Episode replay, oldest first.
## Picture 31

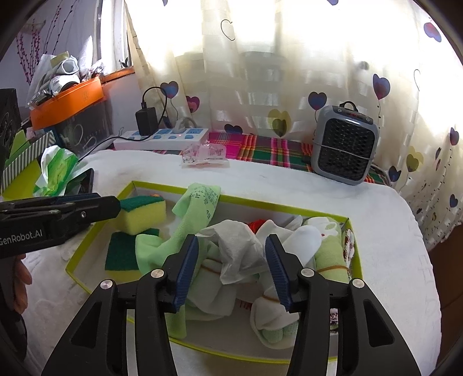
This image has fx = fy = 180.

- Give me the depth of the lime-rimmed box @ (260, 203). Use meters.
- about 0.191 m
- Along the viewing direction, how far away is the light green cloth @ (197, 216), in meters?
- about 0.136 m
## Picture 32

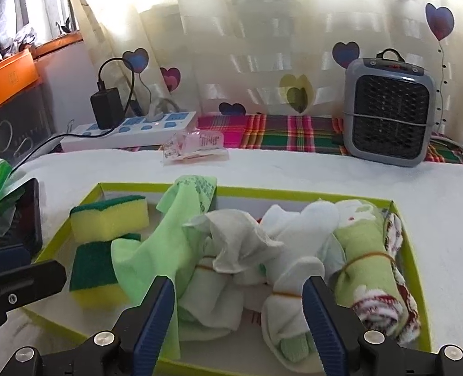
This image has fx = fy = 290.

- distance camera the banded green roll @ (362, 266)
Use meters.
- about 0.150 m
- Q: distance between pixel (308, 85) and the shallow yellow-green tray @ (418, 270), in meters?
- about 0.367 m
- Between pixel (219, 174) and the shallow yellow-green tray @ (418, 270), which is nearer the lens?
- the shallow yellow-green tray @ (418, 270)
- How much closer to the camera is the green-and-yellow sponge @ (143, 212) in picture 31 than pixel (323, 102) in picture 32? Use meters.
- 0.301 m
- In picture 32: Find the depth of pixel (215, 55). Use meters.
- about 0.433 m
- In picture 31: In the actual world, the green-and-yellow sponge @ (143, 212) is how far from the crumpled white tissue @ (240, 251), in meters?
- about 0.098 m
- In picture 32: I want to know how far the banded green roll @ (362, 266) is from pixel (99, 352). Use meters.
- about 0.143 m
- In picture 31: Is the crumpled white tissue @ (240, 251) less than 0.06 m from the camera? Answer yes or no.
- no
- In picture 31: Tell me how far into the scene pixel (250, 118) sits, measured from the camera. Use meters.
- about 0.405 m
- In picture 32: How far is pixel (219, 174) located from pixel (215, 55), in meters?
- about 0.228 m
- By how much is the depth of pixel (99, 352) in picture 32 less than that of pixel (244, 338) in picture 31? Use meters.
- 0.047 m
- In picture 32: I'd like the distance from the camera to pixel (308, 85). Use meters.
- about 0.442 m
